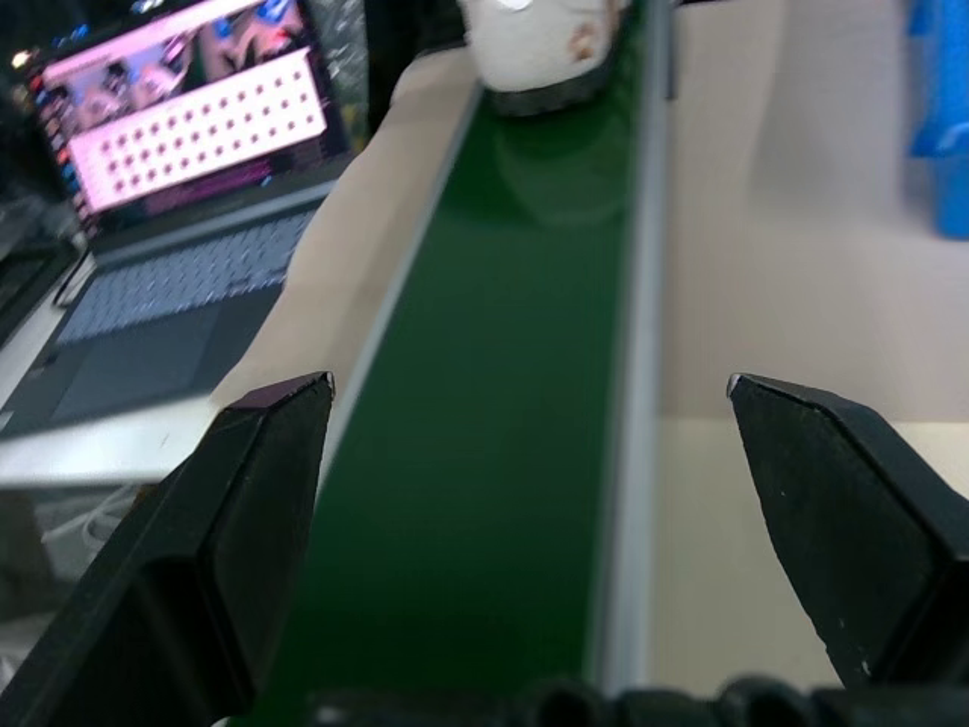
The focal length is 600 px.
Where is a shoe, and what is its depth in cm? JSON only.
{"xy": [542, 53], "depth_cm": 25.3}
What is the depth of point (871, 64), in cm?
32.0
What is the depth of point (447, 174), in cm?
25.8
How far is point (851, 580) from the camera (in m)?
0.07
